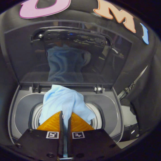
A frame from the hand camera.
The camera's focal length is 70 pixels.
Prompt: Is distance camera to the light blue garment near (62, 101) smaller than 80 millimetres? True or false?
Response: False

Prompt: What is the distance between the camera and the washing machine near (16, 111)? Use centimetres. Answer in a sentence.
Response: In camera coordinates, the washing machine near (16, 111) has a depth of 12.2 centimetres.

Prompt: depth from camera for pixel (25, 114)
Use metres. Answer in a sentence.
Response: The z-distance from the camera to pixel (25, 114) is 0.147 metres.

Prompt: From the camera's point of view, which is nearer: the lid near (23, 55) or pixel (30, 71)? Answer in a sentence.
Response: Of the lid near (23, 55) and pixel (30, 71), the one in front from the camera's view is the lid near (23, 55).

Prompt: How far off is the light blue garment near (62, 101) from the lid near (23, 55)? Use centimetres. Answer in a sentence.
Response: As the crow flies, the lid near (23, 55) to the light blue garment near (62, 101) is 16.9 centimetres.

